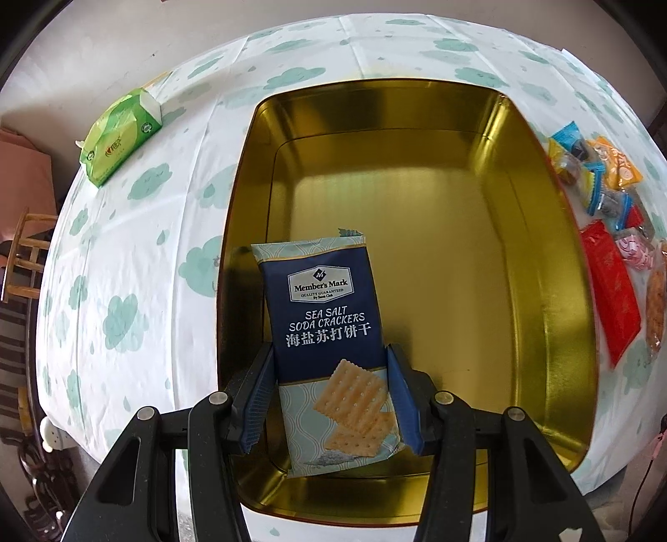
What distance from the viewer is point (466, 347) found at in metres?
0.129

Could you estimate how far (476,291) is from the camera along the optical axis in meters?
0.135

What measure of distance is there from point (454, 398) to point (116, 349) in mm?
254

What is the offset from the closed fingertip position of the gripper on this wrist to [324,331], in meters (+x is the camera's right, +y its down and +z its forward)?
(-0.003, -0.014, -0.018)

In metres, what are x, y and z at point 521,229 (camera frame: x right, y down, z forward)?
(0.128, -0.037, 0.136)

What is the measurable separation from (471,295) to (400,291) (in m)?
0.043

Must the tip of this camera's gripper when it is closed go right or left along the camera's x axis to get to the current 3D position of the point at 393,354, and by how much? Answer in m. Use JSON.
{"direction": "right", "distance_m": 0.027}

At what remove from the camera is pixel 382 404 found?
105 mm

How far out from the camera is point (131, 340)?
0.539 ft

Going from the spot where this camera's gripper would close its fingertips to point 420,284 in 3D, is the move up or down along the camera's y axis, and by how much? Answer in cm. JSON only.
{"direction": "up", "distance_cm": 3.4}

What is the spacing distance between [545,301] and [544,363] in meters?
0.039

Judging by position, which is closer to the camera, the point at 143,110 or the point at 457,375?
the point at 457,375

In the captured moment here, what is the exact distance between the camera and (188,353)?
0.501ft

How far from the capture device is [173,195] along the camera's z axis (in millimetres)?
193

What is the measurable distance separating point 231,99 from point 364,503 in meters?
0.380

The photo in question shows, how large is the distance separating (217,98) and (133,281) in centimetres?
23.0

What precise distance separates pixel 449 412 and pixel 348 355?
0.052 metres

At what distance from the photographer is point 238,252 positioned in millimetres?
120

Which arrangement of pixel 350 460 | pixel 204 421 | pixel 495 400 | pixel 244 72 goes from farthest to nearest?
pixel 244 72 > pixel 495 400 > pixel 350 460 > pixel 204 421

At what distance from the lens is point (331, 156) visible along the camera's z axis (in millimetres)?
172

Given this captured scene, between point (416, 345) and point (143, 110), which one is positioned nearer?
point (416, 345)

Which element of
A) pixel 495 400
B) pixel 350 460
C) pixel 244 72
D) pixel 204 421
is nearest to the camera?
pixel 204 421

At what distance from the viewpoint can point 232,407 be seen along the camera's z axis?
0.239 feet

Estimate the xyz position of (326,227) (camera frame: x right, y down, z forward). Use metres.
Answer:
(-0.003, -0.035, 0.158)

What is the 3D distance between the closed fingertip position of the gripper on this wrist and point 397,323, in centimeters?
3.9

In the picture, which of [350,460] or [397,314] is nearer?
[350,460]

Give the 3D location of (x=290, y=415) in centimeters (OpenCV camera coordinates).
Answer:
(-1.8, 5.8, 10.2)
